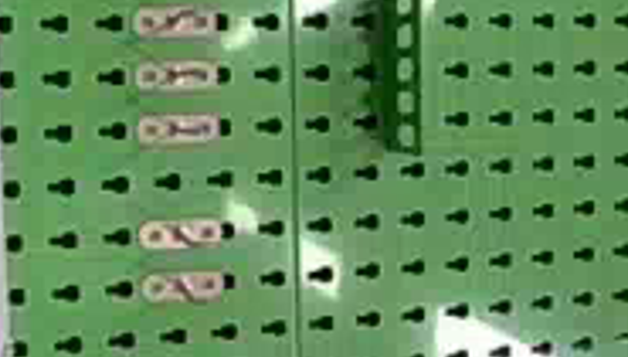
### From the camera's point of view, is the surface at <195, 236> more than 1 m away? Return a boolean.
false

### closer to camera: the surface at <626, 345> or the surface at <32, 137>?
surface at <32, 137>

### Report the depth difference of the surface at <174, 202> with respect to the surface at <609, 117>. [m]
-0.158

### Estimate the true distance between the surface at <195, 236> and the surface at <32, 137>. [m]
0.198

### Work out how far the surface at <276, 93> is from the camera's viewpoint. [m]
0.791

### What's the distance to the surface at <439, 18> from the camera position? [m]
0.845

